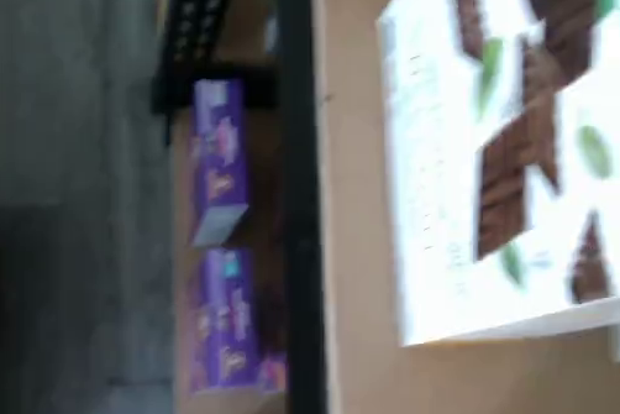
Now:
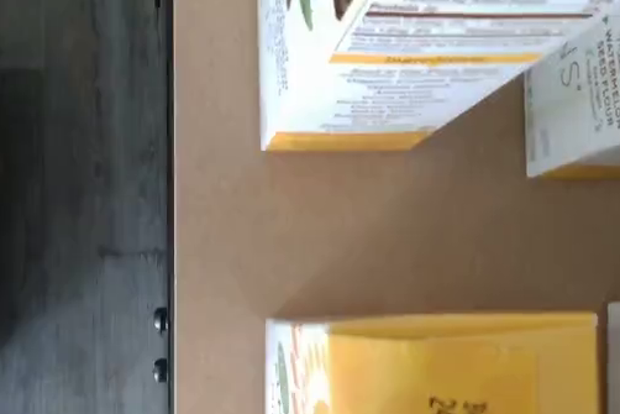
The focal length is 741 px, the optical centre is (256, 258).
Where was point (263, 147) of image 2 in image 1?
[408, 343]
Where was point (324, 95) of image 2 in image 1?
[504, 324]
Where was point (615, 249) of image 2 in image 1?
out of view
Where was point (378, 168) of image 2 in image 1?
[499, 358]
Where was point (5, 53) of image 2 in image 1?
[20, 193]
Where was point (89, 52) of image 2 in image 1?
[100, 191]
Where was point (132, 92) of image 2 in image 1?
[141, 227]
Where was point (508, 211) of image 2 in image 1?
[607, 393]
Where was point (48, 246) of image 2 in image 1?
[58, 379]
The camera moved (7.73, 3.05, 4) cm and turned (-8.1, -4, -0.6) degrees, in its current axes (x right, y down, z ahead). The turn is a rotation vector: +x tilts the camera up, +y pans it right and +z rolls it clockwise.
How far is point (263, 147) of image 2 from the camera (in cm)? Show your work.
In image 1: (408, 343)
Lens distortion: small
With the camera's turn undone = (408, 343) rotated by (8.1, 4, 0.6) degrees = (461, 240)
Disparity in x = 461 - 263 = 198 px
Pixels from centre = 461 - 256 = 205 px
Depth = (focal length * move right - pixels from centre * move ahead) / disparity = (741 * 7.73 - 205 * 4) / 198 = (5727.93 - 820) / 198 = 4907.93 / 198 = 24.8 cm
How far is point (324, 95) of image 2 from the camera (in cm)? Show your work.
In image 1: (504, 324)
Lens distortion: small
With the camera's turn undone = (504, 324) rotated by (8.1, 4, 0.6) degrees = (562, 222)
Disparity in x = 562 - 324 = 238 px
Pixels from centre = 562 - 256 = 306 px
Depth = (focal length * move right - pixels from centre * move ahead) / disparity = (741 * 7.73 - 306 * 4) / 238 = (5727.93 - 1224) / 238 = 4503.93 / 238 = 18.9 cm
